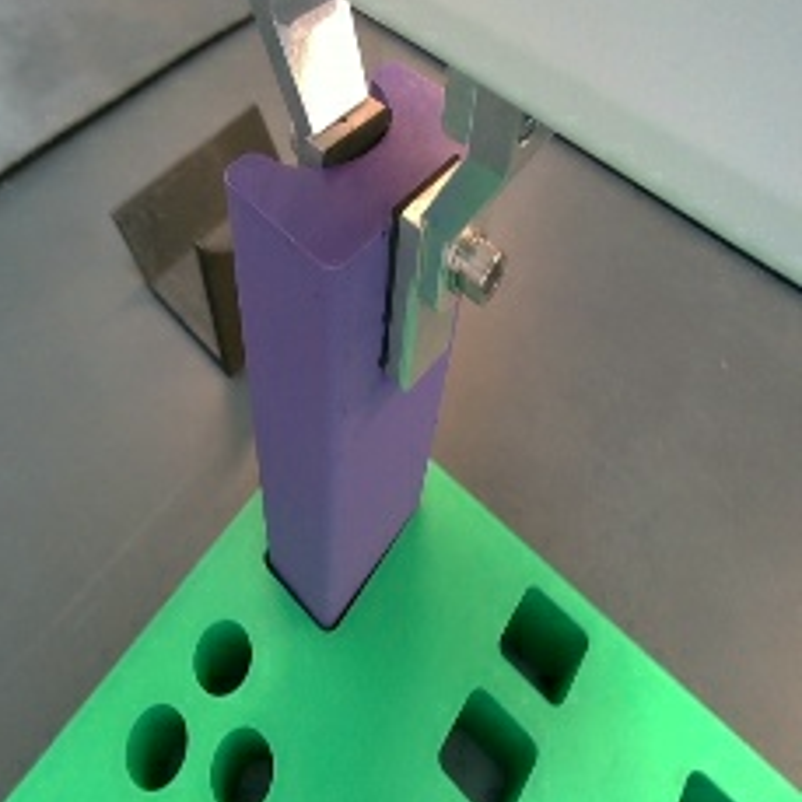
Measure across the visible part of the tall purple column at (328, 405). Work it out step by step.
True span ≈ 13.0 cm
Endpoints: (315, 617), (344, 166)
Span in the image = sqrt((344 - 315)^2 + (617 - 166)^2) = 452 px
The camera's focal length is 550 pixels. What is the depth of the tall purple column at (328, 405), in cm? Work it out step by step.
Depth = focal length * true span / span in the image = 550 * 13.0 / 452 = 15.8 cm
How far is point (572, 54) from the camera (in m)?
0.07
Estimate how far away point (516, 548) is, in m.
0.23
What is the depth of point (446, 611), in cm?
21.4
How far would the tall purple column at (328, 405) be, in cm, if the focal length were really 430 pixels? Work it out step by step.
Depth = focal length * true span / span in the image = 430 * 13.0 / 452 = 12.4 cm
